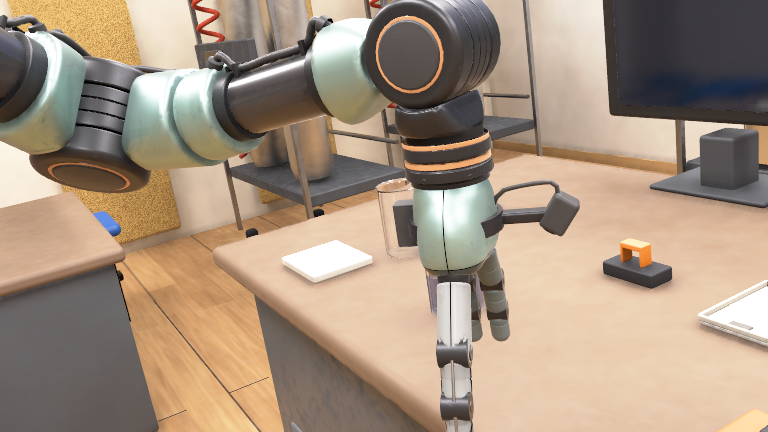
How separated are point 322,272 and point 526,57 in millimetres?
4356

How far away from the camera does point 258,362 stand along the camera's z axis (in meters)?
2.806

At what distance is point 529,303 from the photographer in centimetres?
110.8

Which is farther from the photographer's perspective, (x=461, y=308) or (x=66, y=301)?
(x=66, y=301)

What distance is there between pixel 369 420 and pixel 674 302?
0.547m

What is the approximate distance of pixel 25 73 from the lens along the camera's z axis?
50.5 cm

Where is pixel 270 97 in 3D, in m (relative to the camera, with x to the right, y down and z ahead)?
(-0.081, -0.085, 0.506)

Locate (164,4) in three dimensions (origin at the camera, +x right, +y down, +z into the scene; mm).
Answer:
(-1373, -1323, 4421)

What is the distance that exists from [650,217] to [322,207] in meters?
3.653

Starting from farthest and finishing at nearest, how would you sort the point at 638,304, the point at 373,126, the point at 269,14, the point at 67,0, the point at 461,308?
the point at 373,126 → the point at 67,0 → the point at 269,14 → the point at 638,304 → the point at 461,308

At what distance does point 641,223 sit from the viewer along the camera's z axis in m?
1.374

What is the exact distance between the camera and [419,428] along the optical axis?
1.067 m

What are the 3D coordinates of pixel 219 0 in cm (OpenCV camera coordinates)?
(-88.3, -115.6, 379.2)

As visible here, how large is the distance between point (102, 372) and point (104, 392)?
7.0 cm

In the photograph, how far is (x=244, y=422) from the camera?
2.395 meters

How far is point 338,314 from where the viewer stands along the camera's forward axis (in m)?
1.179

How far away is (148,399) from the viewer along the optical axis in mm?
2384

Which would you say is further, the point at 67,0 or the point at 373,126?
the point at 373,126

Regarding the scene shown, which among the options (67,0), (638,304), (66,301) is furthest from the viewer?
(67,0)

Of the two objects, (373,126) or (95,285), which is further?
(373,126)

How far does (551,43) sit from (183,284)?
304.7 cm

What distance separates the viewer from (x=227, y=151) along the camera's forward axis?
0.549 metres

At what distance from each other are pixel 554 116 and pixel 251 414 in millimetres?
3573
